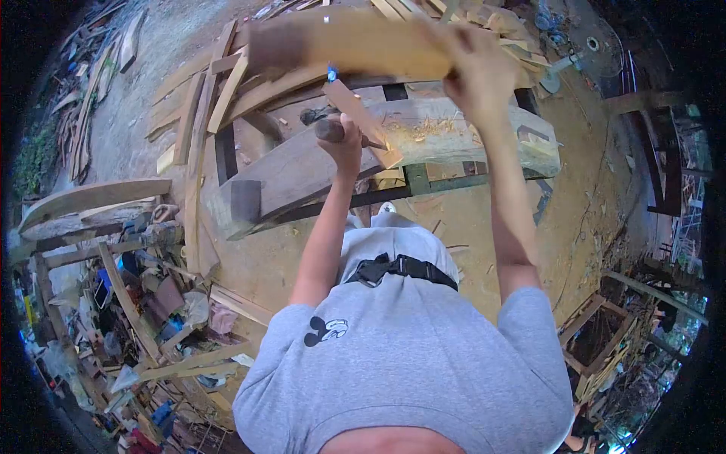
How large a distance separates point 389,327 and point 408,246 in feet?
0.648

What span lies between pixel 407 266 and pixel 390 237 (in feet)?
0.279

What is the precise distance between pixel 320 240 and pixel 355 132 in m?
0.178

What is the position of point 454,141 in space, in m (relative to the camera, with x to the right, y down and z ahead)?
(0.232, -0.238, 0.527)

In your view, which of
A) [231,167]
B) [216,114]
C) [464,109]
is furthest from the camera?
[231,167]

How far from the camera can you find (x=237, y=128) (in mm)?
1171

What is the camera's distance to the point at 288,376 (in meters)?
0.185

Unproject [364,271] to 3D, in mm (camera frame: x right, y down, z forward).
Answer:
(1, 57, 360)

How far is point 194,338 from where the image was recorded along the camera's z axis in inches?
42.61

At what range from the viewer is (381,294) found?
0.966 ft

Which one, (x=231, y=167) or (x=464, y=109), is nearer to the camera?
(x=464, y=109)

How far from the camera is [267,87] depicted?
0.527 metres

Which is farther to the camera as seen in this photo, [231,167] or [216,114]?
[231,167]

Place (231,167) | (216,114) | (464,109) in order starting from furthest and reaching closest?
(231,167) > (216,114) > (464,109)

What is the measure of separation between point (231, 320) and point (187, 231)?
3.188 feet

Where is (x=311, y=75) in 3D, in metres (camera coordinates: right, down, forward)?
(-0.147, -0.443, 0.527)

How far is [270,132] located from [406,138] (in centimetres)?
101.4

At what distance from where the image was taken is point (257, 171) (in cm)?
51.2

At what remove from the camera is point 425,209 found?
1.294m

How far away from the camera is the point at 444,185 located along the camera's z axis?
0.625m

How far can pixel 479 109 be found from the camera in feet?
0.617

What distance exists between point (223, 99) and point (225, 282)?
109.7 centimetres
